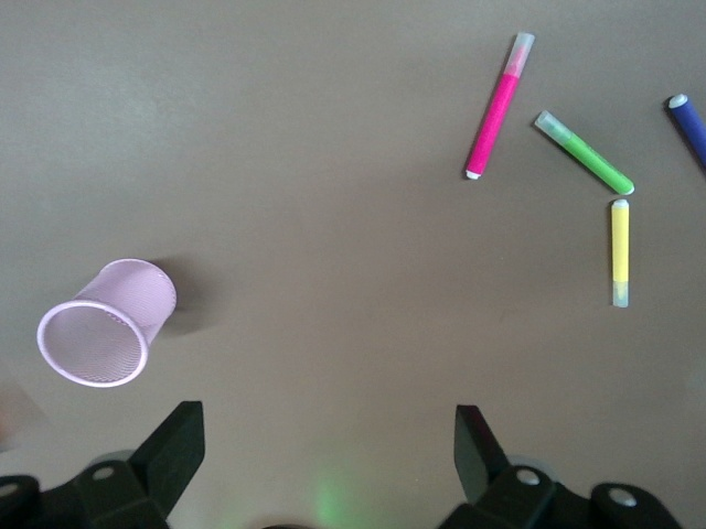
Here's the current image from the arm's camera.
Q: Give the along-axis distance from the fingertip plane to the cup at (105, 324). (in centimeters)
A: I'd say 28.2 centimeters.
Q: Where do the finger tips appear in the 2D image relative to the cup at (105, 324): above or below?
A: In the 2D image, the finger tips are below the cup at (105, 324).
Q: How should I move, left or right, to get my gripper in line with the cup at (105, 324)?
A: Should be left.
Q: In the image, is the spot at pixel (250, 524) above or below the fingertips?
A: The spot at pixel (250, 524) appears below the fingertips in the image.
